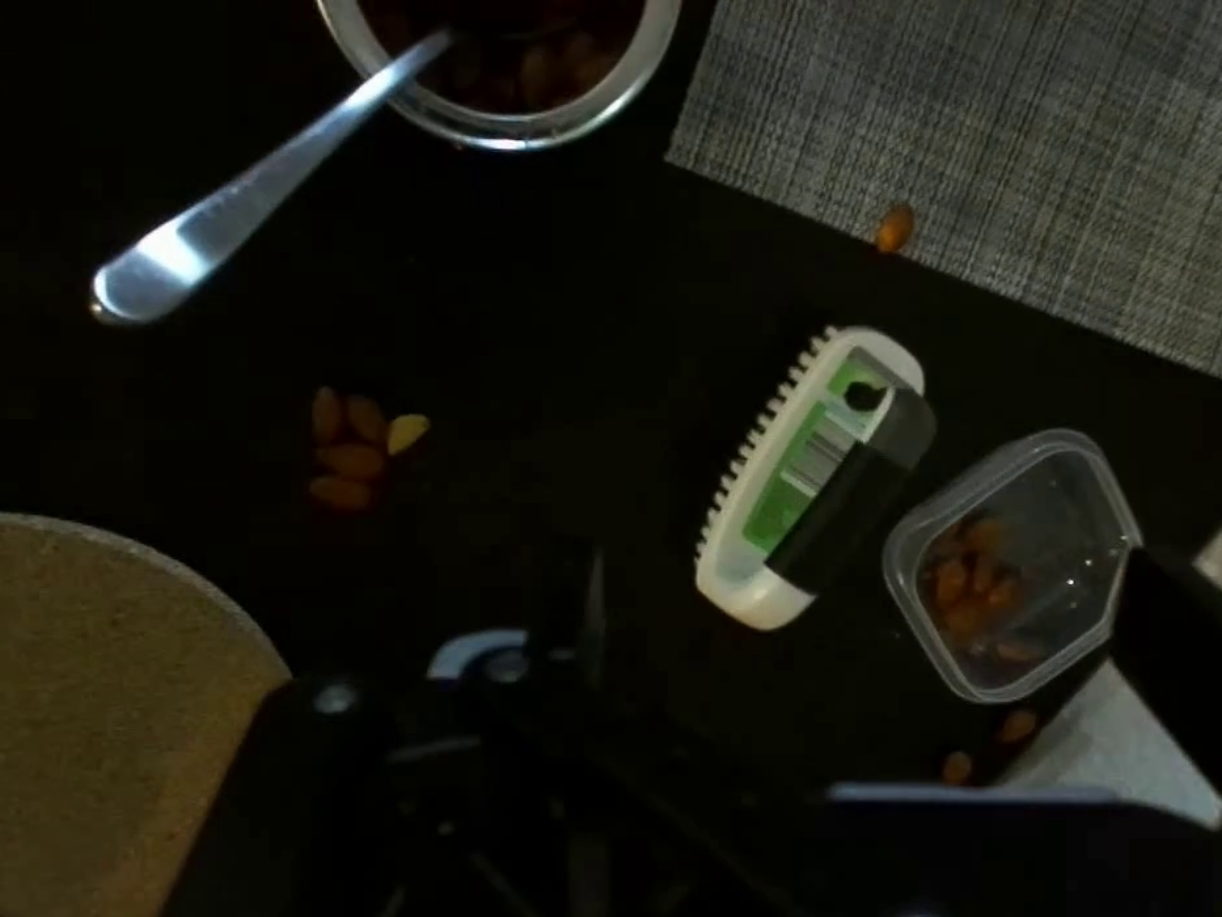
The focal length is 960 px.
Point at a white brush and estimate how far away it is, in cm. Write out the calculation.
Position in the image: (812, 477)
Endpoints: (724, 612), (901, 346)
Apparent size = sqrt((901 - 724)**2 + (612 - 346)**2) = 320 px
True size ~ 10.4 cm
Depth = focal length * true size / apparent size = 960 * 10.4 / 320 = 31.2 cm
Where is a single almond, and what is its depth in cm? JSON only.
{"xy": [896, 228], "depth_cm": 32.6}
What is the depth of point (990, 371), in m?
0.356
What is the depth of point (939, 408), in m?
0.355
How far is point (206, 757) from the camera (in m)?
0.320
